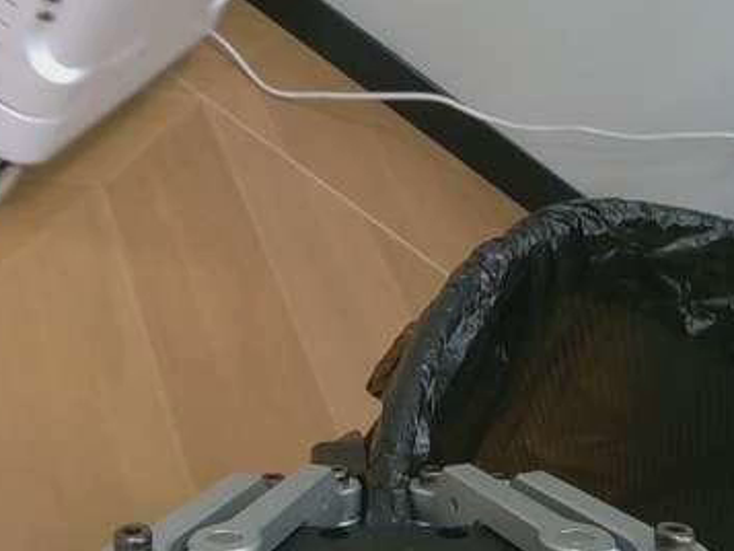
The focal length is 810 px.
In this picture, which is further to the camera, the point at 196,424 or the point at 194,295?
the point at 194,295

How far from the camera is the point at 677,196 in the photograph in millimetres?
985

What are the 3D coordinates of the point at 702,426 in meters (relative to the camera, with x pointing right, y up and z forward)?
(0.110, -0.050, 0.270)

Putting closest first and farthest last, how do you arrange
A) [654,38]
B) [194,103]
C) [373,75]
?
[194,103] < [654,38] < [373,75]

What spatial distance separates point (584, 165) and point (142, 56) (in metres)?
0.571

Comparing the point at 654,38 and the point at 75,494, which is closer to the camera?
the point at 75,494

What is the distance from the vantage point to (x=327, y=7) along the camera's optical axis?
37.82 inches

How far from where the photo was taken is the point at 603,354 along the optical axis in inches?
10.16

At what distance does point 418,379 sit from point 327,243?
0.593m

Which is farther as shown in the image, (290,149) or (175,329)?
(290,149)

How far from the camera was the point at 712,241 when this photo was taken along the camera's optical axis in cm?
24.3

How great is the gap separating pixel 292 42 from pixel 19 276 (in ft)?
1.758

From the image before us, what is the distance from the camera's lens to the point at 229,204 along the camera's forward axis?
72.7 cm

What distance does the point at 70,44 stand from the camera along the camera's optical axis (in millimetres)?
488

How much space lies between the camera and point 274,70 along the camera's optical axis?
0.917 m

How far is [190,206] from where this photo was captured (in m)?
0.695

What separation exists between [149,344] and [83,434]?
0.305 ft

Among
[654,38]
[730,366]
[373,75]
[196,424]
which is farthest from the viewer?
[373,75]

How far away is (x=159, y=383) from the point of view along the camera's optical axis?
56.1 centimetres

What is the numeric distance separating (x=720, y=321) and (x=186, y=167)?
1.817 feet

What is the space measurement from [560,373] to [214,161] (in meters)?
0.557

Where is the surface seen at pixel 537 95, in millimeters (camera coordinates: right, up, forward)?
(199, 211, 953)

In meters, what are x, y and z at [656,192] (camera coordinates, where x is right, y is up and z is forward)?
(0.349, 0.101, 0.987)
